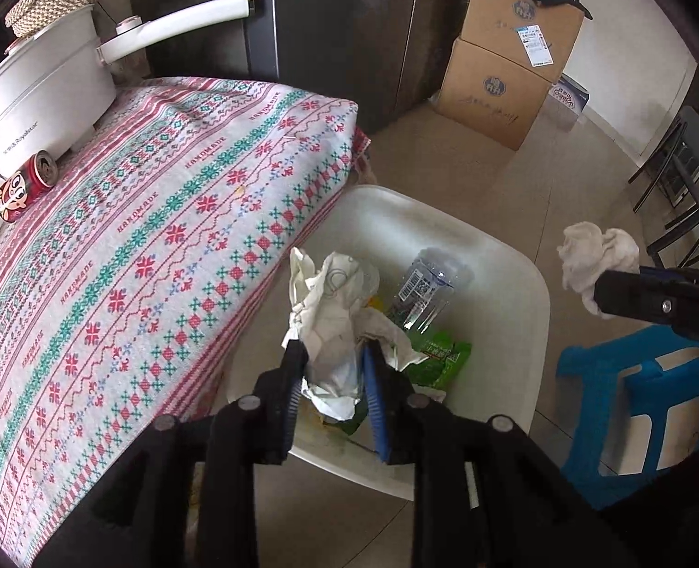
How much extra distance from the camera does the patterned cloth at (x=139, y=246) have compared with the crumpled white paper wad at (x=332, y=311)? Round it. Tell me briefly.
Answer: Something like 3 centimeters.
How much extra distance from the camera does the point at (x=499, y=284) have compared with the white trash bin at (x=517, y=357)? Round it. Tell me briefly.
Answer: Something like 4 centimeters.
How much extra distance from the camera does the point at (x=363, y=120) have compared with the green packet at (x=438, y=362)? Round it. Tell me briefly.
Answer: Something like 27 centimeters.
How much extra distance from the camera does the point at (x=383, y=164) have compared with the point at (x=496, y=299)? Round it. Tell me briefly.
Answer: Something like 37 centimeters.
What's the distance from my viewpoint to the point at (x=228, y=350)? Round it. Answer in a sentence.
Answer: It's roughly 14 centimeters from the lens.
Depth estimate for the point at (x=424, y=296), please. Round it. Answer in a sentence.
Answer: It's roughly 26 centimeters from the lens.
